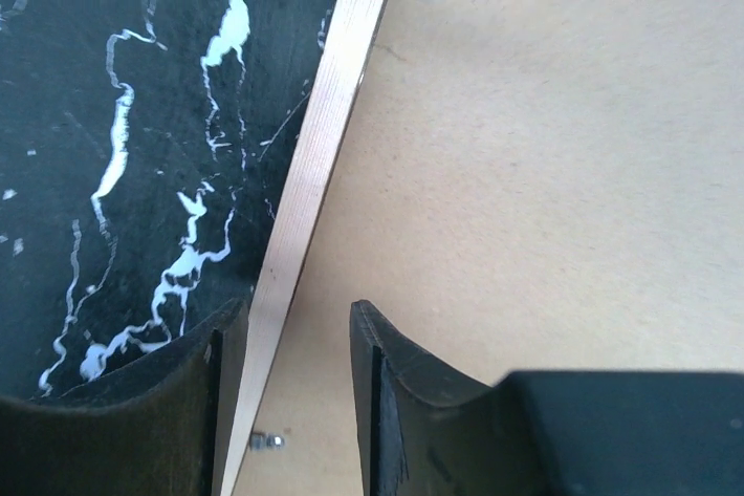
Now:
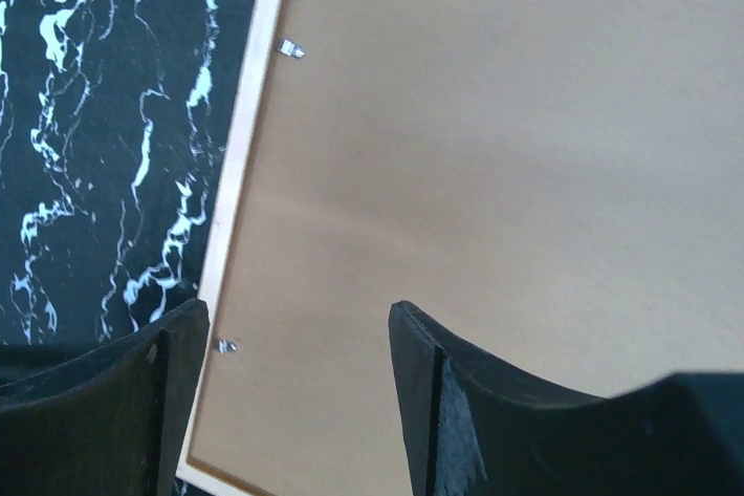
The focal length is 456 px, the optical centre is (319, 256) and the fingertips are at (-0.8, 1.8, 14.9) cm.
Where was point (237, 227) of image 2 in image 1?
[305, 274]
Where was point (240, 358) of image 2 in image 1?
[288, 454]
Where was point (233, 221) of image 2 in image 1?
[301, 267]
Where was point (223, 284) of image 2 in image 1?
[276, 356]
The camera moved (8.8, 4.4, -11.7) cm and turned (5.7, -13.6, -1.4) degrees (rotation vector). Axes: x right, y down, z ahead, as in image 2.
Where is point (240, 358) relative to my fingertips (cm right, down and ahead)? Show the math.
Same point in image 1: (288, 454)
Lens distortion: small
Corrected for the turn = (288, 454) rotated by (-5.7, 13.6, 1.4) degrees = (393, 514)
Parallax in y = 514 − 358 = 156 px
Pixels from centre = 514 − 256 = 258 px
Depth = (focal length × move down − pixels from centre × move ahead) ÷ parallax = (456 × 4.4 − 258 × (-11.7)) ÷ 156 = (2006.4 − (-3018.6)) ÷ 156 = 5025 ÷ 156 = 32.2 cm
Right of the camera = (x − centre x) × depth ÷ focal length = (240 − 319) × 32.2 ÷ 456 = -5.6 cm
Down from the camera = (y − centre y) × depth ÷ focal length = (358 − 256) × 32.2 ÷ 456 = 7.2 cm
From the fingertips = (right, down, depth) − fingertips = (-5.6, 7.2, 32.2) − (-0.8, 1.8, 14.9) = (-4.8, 5.4, 17.3) cm
Between the fingers? no
